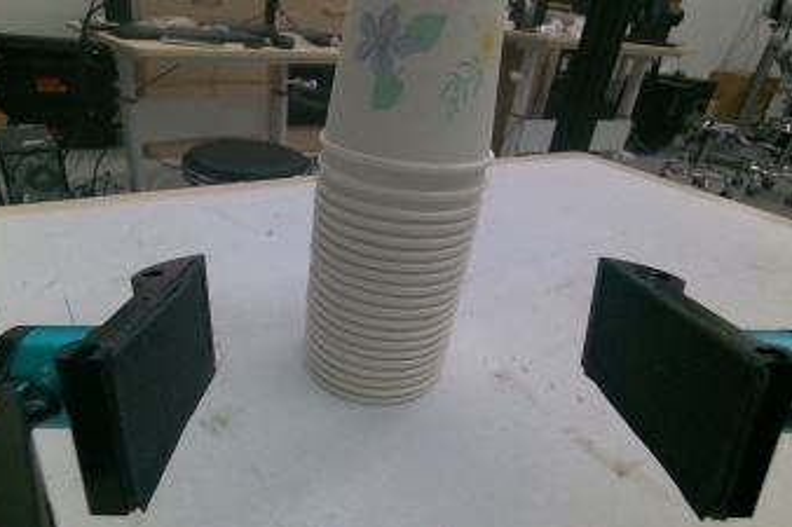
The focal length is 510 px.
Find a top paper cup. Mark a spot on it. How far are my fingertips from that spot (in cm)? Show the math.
Where the fingertips would meet: at (397, 314), depth ~ 11.4 cm
Top paper cup: at (411, 113), depth ~ 17.8 cm
Ahead = object depth - fingertip depth = 17.8 - 11.4 = 6.4 cm
Right of the fingertips ~ 1.0 cm
Down from the fingertips ~ -6.6 cm
Total distance = sqrt(ahead**2 + right**2 + down**2) = sqrt(6.4**2 + 1.0**2 + (-6.6)**2) = 9.2 cm
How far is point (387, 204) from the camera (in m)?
0.191
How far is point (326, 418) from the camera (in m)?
0.227
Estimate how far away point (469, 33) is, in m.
0.170
